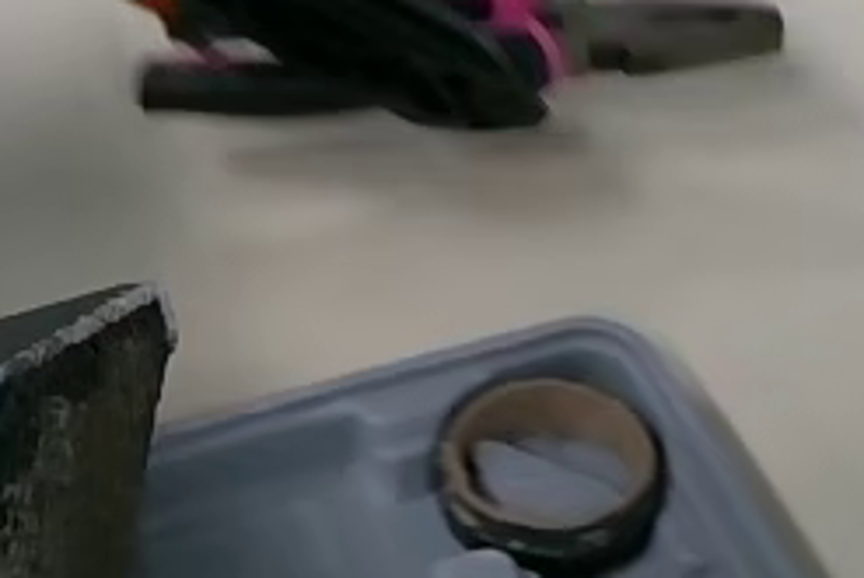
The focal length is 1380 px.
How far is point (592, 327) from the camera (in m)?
0.28
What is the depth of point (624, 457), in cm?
26.5
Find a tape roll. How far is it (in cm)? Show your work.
Pixel: (519, 411)
Edges: (447, 430), (656, 519)
Size in pixels = sqrt((656 - 447)^2 + (519 - 430)^2) = 227 px
True size ≈ 4.3 cm
Distance = focal length * true size / size in pixels = 1380 * 4.3 / 227 = 26.1 cm
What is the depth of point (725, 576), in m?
0.25
